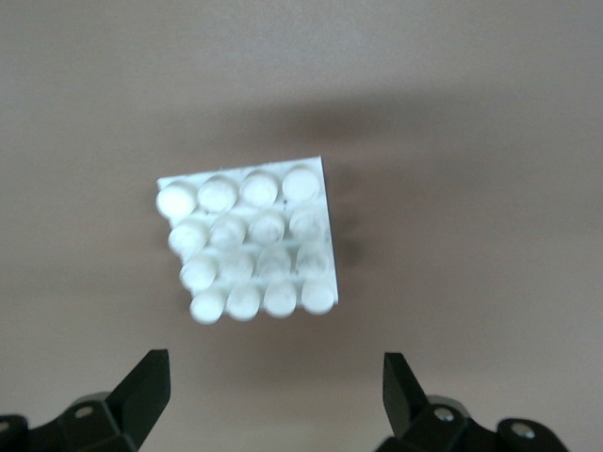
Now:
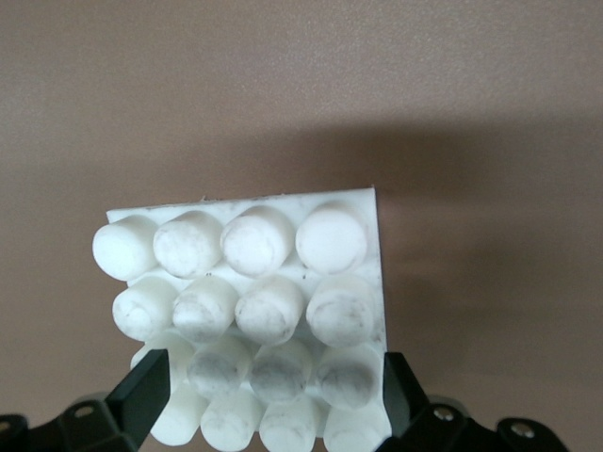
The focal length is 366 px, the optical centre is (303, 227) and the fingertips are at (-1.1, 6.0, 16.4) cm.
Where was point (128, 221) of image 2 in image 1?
[177, 184]
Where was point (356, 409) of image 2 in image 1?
[319, 276]
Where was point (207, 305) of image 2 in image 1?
[232, 227]
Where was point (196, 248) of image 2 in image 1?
[226, 195]
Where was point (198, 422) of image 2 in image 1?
[224, 304]
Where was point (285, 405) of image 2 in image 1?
[279, 281]
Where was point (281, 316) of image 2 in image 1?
[276, 229]
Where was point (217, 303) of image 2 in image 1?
[237, 226]
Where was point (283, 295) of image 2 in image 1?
[275, 218]
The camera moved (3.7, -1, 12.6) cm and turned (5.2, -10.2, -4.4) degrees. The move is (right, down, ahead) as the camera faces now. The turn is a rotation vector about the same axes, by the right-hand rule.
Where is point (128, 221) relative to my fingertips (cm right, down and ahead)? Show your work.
In image 1: (177, 184)
Lens distortion: small
With the camera's turn undone = (177, 184) rotated by (-5.2, 10.2, 4.4) degrees = (249, 212)
Parallax in x = 249 - 128 = 121 px
Pixels from centre = 249 - 303 = -54 px
Depth = (focal length × move right - pixels from centre × move ahead) / parallax = (366 × 3.7 - (-54) × 12.6) / 121 = (1354.2 - (-680.4)) / 121 = 2034.6 / 121 = 16.8 cm
Right of the camera = (x - centre x) × depth / focal length = (128 - 303) × 16.8 / 366 = -8.0 cm
Down from the camera = (y - centre y) × depth / focal length = (221 - 227) × 16.8 / 366 = -0.3 cm
Offset = (right, down, depth) - fingertips = (-8.0, -0.3, 16.8) - (-1.1, 6.0, 16.4) = (-6.9, -6.3, 0.4) cm
If I closed now, would that point be between the fingertips? no
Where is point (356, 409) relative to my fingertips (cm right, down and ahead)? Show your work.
In image 1: (319, 276)
Lens distortion: small
With the camera's turn undone = (319, 276) rotated by (-5.2, 10.2, 4.4) degrees = (381, 316)
Parallax in y = 316 - 409 = -93 px
Pixels from centre = 316 - 227 = 89 px
Depth = (focal length × move down - pixels from centre × move ahead) / parallax = (366 × (-1) - 89 × 12.6) / (-93) = (-366 - 1121.4) / (-93) = -1487.4 / (-93) = 16.0 cm
Right of the camera = (x - centre x) × depth / focal length = (356 - 303) × 16.0 / 366 = 2.3 cm
Down from the camera = (y - centre y) × depth / focal length = (409 - 227) × 16.0 / 366 = 8.0 cm
Offset = (right, down, depth) - fingertips = (2.3, 8.0, 16.0) - (-1.1, 6.0, 16.4) = (3.4, 2.0, -0.4) cm
If I closed now, would that point be between the fingertips? no
